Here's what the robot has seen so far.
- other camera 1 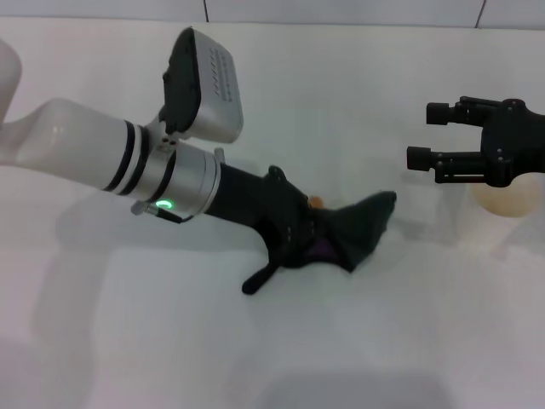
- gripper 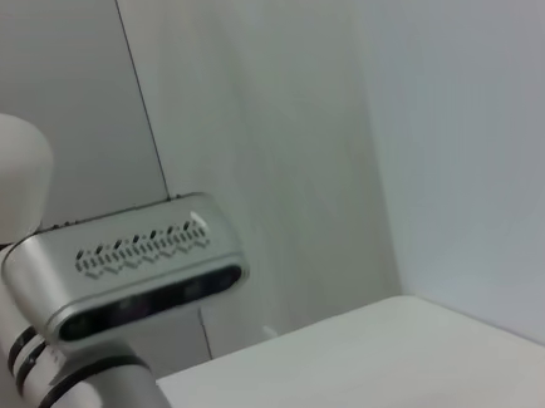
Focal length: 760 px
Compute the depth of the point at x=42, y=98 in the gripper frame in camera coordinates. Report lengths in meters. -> 1.93 metres
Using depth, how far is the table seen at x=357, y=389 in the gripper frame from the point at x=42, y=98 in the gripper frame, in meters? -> 1.47 metres
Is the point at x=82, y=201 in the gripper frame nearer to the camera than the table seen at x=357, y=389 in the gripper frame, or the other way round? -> the table seen at x=357, y=389 in the gripper frame
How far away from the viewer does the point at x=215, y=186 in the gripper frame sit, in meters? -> 1.77 metres
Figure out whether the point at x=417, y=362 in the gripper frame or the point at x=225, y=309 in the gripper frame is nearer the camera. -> the point at x=417, y=362 in the gripper frame
